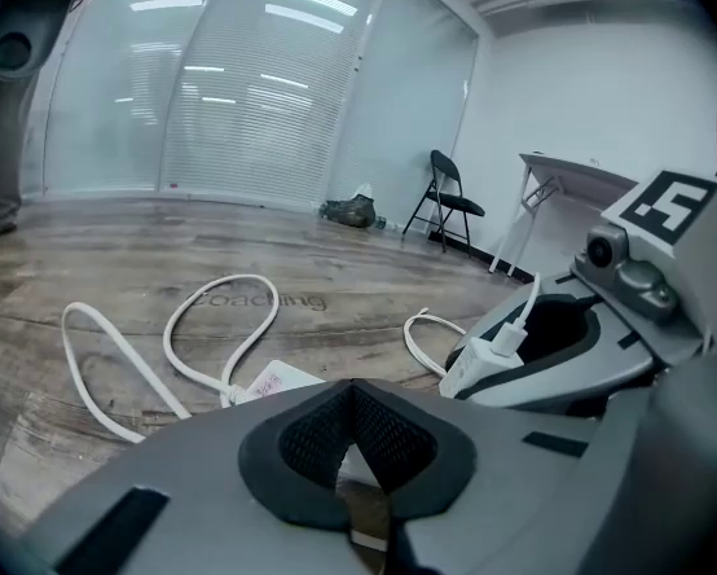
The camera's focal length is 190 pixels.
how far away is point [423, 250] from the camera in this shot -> approx. 108.2 centimeters
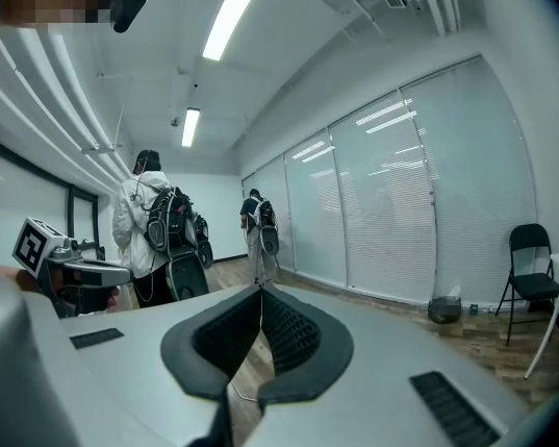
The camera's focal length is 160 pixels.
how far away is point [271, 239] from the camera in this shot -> approx. 247.5 centimeters
